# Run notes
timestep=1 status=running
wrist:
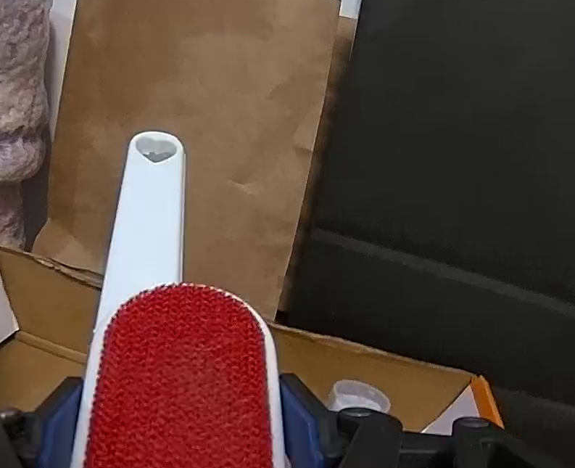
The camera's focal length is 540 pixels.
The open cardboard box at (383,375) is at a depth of 0.311 m.
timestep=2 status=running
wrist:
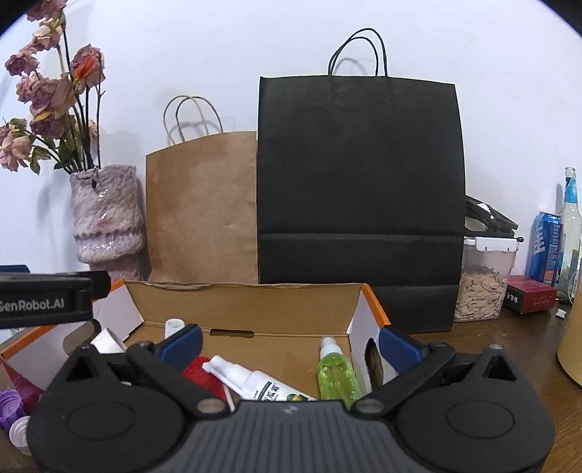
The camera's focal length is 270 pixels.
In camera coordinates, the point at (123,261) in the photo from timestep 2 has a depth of 0.386 m.
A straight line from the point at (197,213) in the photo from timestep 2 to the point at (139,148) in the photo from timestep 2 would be 0.218 m long.
